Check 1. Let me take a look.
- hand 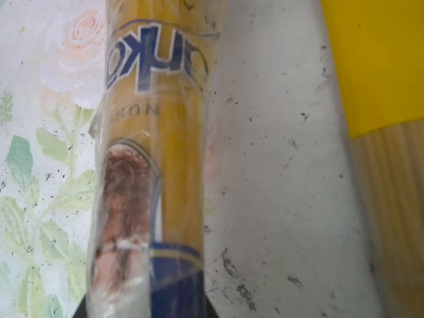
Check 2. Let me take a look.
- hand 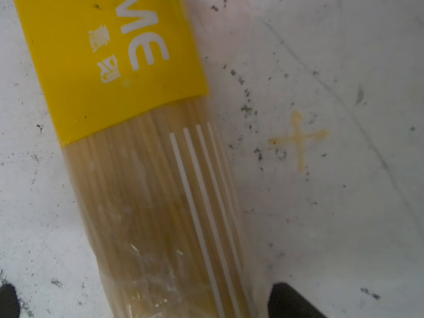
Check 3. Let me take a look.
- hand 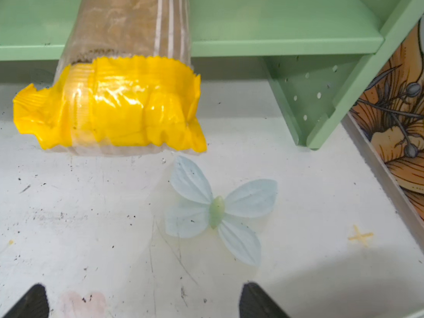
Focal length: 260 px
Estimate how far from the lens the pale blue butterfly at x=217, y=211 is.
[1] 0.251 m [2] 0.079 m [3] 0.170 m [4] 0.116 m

1

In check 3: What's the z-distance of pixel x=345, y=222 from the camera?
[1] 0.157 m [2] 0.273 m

2

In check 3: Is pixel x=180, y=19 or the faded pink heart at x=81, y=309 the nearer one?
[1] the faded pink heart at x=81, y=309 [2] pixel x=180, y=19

2

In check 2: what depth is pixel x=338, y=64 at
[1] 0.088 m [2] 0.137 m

2

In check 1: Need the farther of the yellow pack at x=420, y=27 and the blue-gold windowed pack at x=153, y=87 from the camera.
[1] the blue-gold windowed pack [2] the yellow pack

2

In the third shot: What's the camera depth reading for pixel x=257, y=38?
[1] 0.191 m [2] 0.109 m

1

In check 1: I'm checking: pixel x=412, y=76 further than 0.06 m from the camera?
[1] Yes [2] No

1

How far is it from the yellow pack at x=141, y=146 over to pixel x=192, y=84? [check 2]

0.030 m

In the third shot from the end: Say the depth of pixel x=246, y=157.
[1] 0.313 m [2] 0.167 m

2

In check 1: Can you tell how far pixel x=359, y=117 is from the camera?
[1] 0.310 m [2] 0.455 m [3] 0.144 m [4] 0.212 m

3

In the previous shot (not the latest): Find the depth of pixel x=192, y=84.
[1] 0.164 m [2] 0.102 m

2

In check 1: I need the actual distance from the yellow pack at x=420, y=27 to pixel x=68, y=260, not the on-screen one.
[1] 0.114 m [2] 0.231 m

2

